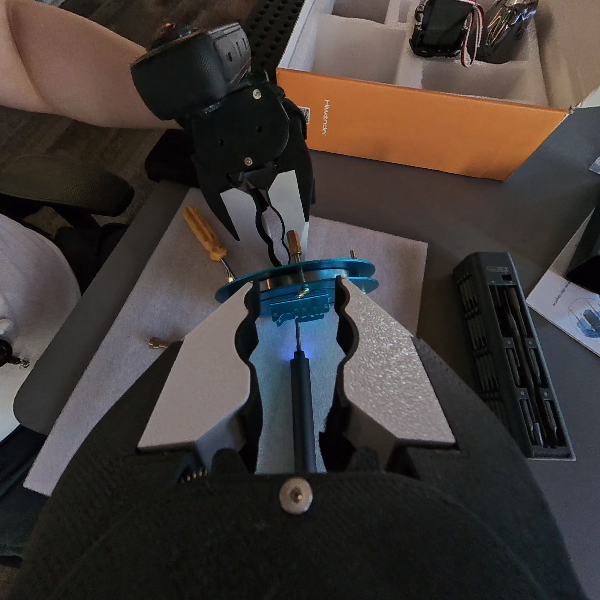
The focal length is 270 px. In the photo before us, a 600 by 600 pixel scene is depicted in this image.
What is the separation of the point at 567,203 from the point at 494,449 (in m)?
0.411

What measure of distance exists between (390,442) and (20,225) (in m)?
0.514

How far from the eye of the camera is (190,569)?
4.1 cm

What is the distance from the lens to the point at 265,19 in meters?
0.438

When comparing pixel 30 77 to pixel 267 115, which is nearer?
pixel 267 115

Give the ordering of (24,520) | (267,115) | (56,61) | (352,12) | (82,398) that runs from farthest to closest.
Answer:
(352,12) > (24,520) > (56,61) > (82,398) > (267,115)

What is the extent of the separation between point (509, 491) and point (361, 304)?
0.070 m

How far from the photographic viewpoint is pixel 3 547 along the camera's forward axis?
0.317 meters

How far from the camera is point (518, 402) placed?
0.200 meters

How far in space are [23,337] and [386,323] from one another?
1.251 feet

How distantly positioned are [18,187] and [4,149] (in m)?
1.441

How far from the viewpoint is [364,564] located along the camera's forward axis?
41 mm

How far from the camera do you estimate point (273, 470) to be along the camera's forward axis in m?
0.212

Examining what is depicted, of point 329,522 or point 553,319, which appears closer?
point 329,522

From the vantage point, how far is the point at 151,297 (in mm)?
270

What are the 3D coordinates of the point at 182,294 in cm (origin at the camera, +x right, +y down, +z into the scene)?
(-11.6, -0.6, 27.2)

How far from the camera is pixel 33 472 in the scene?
0.210 meters

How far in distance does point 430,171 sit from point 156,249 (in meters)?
0.338

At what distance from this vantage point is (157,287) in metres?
0.274

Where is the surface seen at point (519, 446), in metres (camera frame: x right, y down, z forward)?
(0.158, 0.105, 0.194)

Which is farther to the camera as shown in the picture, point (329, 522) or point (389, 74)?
point (389, 74)

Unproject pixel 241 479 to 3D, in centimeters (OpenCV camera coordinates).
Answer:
(-1.1, 3.5, 5.2)

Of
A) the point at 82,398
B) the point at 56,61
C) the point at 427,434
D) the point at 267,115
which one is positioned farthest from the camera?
the point at 56,61
